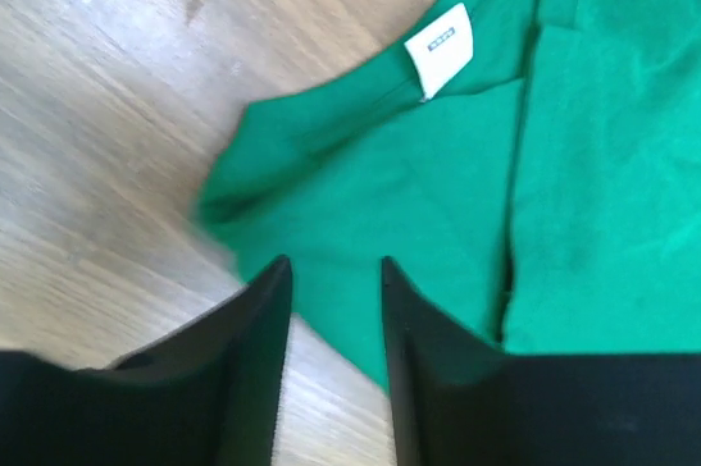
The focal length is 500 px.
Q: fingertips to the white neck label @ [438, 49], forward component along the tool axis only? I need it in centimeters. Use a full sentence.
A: Projected onto the approach axis, the distance from the fingertips to the white neck label @ [438, 49] comes to 10.3 centimeters.
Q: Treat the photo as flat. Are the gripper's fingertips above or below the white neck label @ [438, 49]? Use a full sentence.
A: The gripper's fingertips appear below the white neck label @ [438, 49] in the photo.
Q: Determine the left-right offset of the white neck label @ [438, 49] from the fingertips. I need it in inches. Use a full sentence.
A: The lateral offset of the white neck label @ [438, 49] from the gripper fingertips is 1.6 inches to the right.
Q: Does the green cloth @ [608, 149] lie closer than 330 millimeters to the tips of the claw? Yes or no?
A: Yes.
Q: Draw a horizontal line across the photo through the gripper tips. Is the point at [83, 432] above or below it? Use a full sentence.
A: In the photo, the point at [83, 432] is below the gripper tips.
